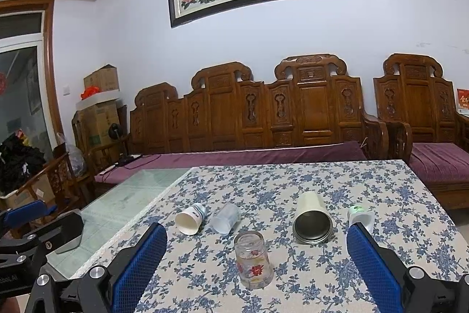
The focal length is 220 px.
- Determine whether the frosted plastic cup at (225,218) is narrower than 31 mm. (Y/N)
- N.
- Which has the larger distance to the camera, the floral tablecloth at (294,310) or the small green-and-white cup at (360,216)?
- The small green-and-white cup.
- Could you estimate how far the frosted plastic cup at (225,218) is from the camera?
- ~56 cm.
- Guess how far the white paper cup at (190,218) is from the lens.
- ~56 cm.
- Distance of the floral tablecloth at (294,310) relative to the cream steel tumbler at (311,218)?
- ~22 cm.
